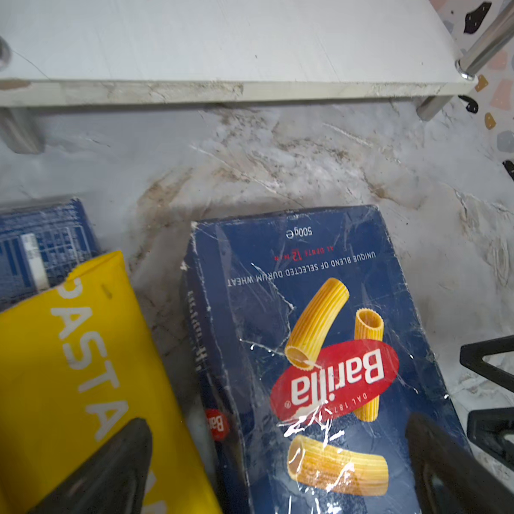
Q: How much distance separates the camera from the wide Barilla box at column 318, row 339, in centimetres?
A: Roughly 17.3 cm.
Q: Required end-effector translation to the narrow blue box at column 7, row 254, in centimetres?
A: Left: 14.5 cm; up: 2.5 cm; forward: 8.3 cm.
Q: distance from fingertips to the yellow PASTA bag at column 61, row 378, in centimetres?
A: Roughly 10.3 cm.
Q: Looking at the image, how far left or right of the fingertips is the wide Barilla box at column 318, row 339, in centimetres?
A: Right: 2.5 cm.
